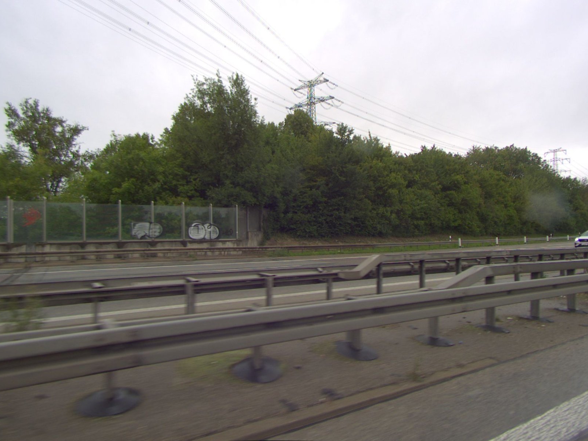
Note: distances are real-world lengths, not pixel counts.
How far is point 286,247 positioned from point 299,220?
454 cm

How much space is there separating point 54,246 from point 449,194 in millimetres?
45712

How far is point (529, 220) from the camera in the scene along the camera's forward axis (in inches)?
2754

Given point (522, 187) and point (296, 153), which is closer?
point (296, 153)

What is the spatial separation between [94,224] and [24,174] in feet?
20.2

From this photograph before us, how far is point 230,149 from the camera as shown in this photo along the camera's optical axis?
28273 mm

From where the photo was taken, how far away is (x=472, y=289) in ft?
16.4

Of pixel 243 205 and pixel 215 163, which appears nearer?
pixel 215 163

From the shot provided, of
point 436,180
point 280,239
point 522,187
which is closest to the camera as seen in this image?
point 280,239

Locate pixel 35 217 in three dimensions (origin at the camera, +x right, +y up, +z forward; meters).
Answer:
(-14.78, 0.17, 19.98)

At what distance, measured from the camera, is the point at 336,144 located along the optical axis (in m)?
35.3

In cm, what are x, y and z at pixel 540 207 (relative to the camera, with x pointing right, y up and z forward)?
(4563, 223, 6965)

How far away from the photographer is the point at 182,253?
23.6 m

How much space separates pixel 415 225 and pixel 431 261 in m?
37.3

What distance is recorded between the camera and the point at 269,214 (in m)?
32.0

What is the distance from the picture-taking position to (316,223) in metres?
34.5

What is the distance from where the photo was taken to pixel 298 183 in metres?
34.8

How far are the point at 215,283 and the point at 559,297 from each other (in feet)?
22.5

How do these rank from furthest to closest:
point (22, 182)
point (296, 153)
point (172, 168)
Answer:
point (296, 153) → point (172, 168) → point (22, 182)

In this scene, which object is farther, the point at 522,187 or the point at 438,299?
the point at 522,187

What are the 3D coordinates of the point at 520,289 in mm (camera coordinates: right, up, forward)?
(3382, -983, 5580)

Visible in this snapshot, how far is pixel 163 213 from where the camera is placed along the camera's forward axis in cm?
2614

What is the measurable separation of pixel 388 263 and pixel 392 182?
3446 centimetres
